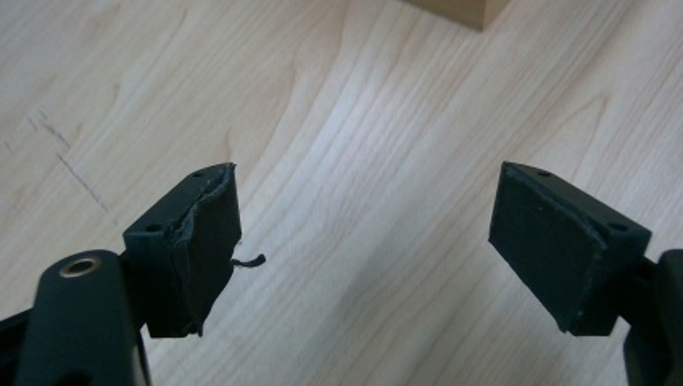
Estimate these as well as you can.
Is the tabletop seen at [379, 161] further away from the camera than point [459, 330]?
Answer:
yes
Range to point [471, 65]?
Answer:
15.5 cm
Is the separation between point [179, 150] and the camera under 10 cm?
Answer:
no
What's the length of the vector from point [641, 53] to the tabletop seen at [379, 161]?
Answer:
11.1 cm
